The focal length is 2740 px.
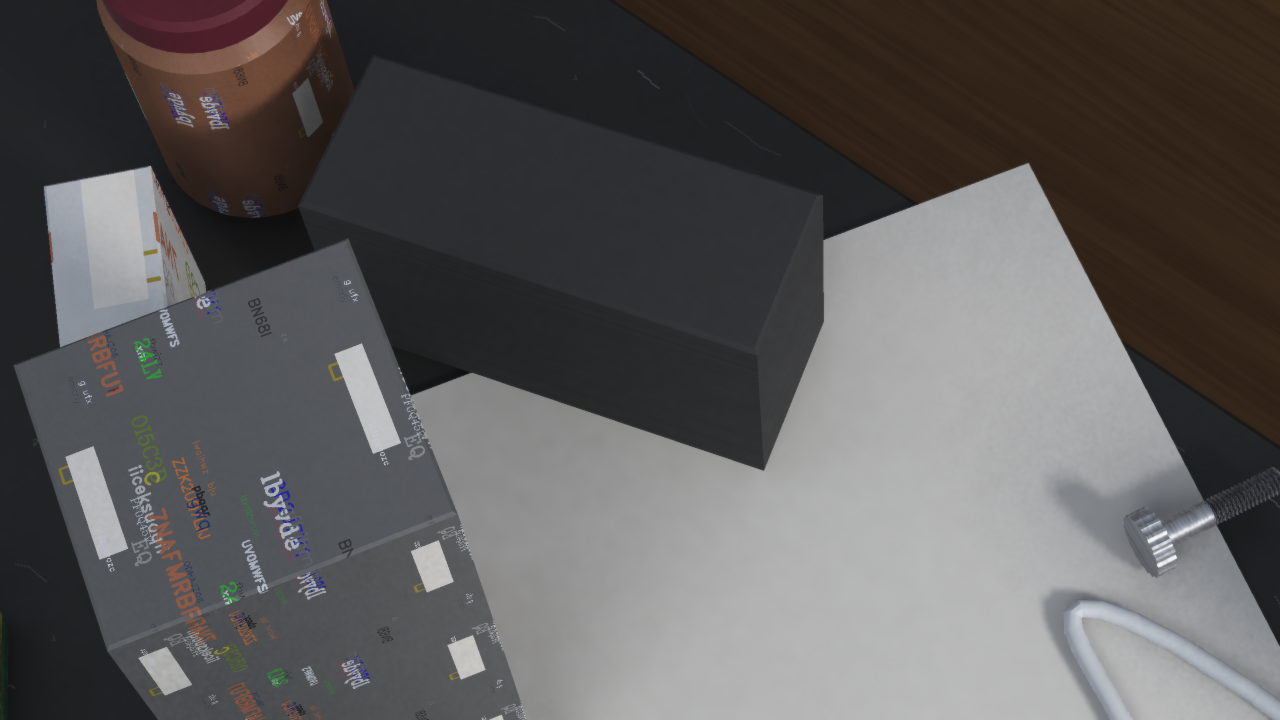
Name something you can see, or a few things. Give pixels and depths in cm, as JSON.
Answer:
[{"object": "block", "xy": [575, 258], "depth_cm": 73.4}, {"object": "box", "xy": [267, 509], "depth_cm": 57.1}]

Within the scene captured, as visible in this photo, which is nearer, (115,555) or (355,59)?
(115,555)

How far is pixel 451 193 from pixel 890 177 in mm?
971

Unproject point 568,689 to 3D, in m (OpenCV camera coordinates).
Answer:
(-0.020, 0.092, 0.768)

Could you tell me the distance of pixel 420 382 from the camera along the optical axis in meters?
0.814

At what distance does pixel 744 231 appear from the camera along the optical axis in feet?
2.408

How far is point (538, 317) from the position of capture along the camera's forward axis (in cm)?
75.3

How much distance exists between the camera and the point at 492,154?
0.749 meters

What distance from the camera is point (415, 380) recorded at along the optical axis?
2.672 feet

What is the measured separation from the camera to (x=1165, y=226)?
1.498 meters

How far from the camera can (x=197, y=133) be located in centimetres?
78.9

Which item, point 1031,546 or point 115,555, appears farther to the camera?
point 1031,546

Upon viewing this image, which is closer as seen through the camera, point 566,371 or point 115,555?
point 115,555

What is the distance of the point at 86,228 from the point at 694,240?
169mm

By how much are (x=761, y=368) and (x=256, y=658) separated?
0.190m

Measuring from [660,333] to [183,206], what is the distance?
190 millimetres

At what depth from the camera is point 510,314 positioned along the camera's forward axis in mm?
759

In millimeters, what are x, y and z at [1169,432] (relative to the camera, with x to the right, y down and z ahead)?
(153, 21, 792)
